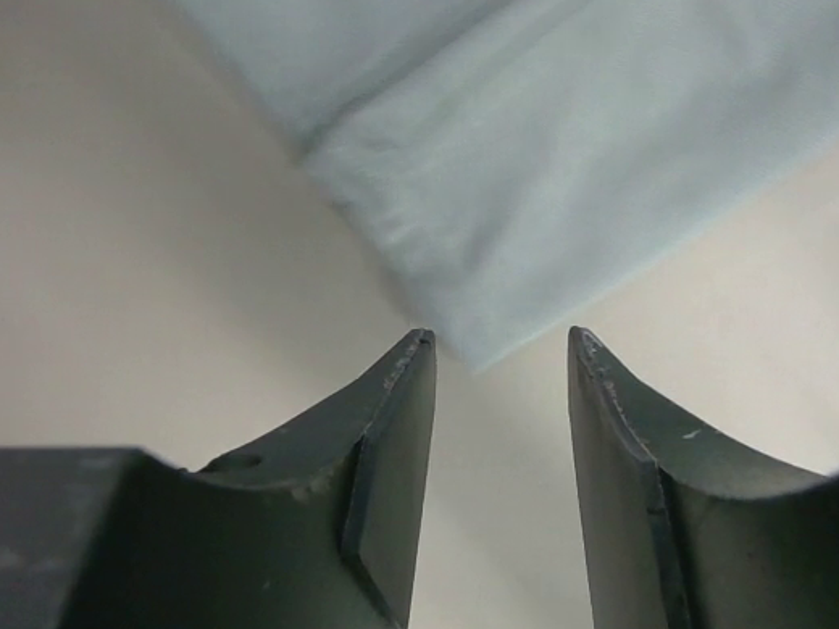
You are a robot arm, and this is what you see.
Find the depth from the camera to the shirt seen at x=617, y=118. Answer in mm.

Around 228 mm.

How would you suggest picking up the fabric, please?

Gently pinch it by the corner.

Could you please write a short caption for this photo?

A gripper reaches toward the corner of a pale blue-grey cloth.

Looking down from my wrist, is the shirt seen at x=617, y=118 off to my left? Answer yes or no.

no

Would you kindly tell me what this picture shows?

Two dark gripper fingers are open near the corner of a light blue-grey piece of fabric lying on a plain, pale surface.

